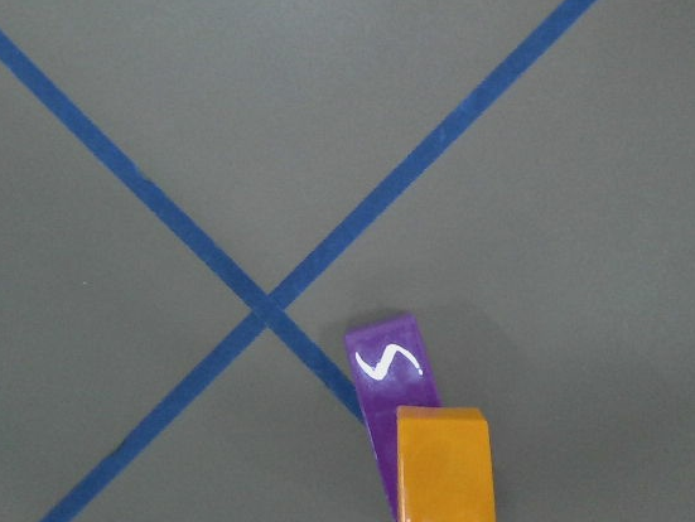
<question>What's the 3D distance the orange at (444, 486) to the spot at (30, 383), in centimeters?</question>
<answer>My estimate is 19.4cm.</answer>
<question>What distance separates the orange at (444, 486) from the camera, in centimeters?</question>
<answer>Looks like 19.4cm.</answer>
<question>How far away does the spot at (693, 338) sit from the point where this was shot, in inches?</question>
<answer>The camera is 9.9in from the spot at (693, 338).</answer>
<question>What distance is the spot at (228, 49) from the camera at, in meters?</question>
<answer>Somewhere near 0.259m.</answer>
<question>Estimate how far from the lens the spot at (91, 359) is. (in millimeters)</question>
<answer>Around 266mm.</answer>
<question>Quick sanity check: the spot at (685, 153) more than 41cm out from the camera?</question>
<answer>No</answer>
